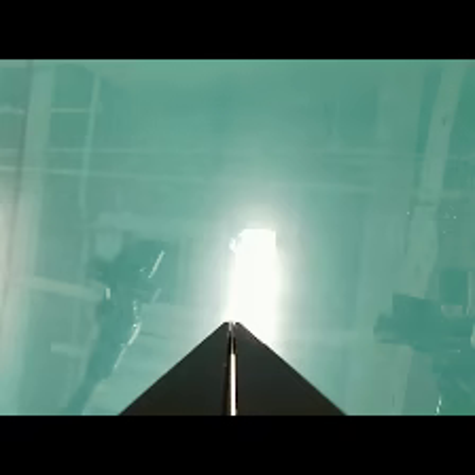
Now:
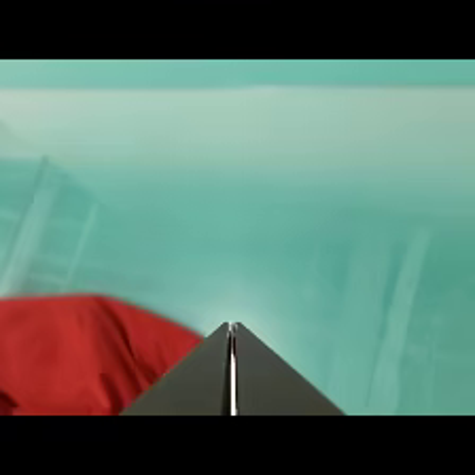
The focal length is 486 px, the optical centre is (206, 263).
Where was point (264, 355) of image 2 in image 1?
on the gripper
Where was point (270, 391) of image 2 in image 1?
on the gripper
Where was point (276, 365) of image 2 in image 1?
on the gripper
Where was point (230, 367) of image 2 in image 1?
on the gripper
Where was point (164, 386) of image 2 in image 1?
on the gripper
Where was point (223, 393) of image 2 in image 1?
on the gripper
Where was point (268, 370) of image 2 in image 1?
on the gripper
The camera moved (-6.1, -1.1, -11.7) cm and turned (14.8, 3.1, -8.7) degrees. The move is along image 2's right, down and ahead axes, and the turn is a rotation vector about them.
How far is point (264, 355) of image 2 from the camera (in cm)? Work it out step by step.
In image 1: it moves with the camera, so can't triangulate
Depth by eye ≈ 13.8 cm
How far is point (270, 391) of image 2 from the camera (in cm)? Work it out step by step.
In image 1: it moves with the camera, so can't triangulate
Depth by eye ≈ 11.7 cm
